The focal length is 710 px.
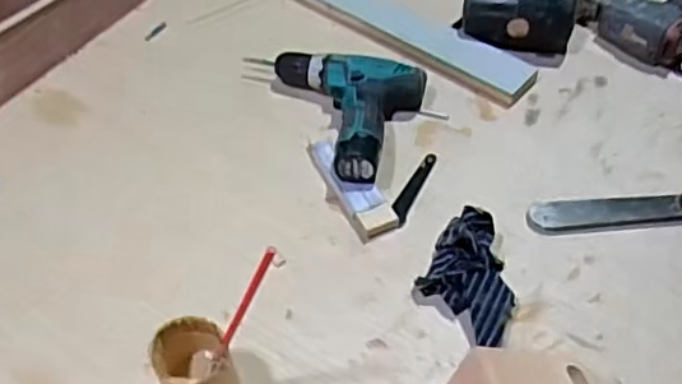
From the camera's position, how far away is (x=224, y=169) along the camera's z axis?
2.637ft

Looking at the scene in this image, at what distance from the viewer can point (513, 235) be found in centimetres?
74.0

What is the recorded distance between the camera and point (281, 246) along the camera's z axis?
0.738m

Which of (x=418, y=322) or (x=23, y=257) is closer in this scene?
(x=418, y=322)

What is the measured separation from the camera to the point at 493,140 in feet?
2.701

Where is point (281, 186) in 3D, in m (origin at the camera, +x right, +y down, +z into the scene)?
(-0.066, -0.006, 0.789)

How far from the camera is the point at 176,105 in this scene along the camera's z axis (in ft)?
2.871

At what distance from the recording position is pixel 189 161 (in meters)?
0.812

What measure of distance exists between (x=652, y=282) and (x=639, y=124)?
0.213 m

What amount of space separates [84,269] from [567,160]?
53.9 cm

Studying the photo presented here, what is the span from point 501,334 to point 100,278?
1.316 feet

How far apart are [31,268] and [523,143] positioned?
0.557 metres

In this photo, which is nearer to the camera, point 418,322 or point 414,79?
point 418,322

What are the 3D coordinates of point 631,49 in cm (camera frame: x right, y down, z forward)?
(35.8, -17.6, 87.0)

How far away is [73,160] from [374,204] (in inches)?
13.98

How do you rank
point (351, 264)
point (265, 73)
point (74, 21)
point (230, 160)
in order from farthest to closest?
point (74, 21) > point (265, 73) > point (230, 160) > point (351, 264)

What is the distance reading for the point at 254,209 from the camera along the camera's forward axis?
2.522 feet

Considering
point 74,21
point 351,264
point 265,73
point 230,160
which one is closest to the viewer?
point 351,264

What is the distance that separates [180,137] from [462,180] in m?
0.330

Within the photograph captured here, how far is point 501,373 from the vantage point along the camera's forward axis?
0.499m

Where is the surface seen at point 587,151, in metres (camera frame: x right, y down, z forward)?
(0.282, -0.047, 0.809)

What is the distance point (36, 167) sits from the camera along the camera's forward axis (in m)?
0.826
